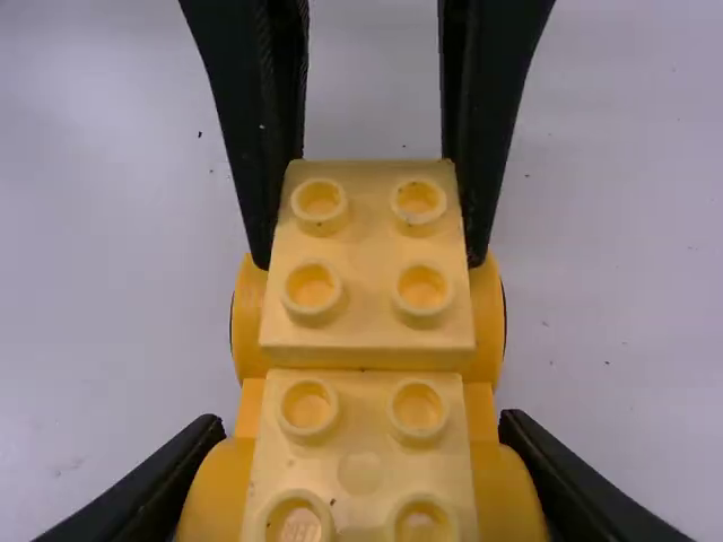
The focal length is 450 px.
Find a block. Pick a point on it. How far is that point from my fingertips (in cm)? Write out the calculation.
Where the fingertips would meet: pixel (366, 438), depth ≈ 9.5 cm
Block: pixel (363, 454), depth ≈ 6.4 cm
Ahead = object depth − fingertip depth = 6.4 − 9.5 = -3.1 cm
Right of the fingertips ≈ -0.1 cm
Down from the fingertips ≈ -0.9 cm
Distance = √(ahead² + right² + down²) = √((-3.1)² + (-0.1)² + (-0.9)²) = 3.2 cm
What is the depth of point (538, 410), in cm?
10.7
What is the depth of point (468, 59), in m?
0.068
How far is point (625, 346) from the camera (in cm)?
11.6
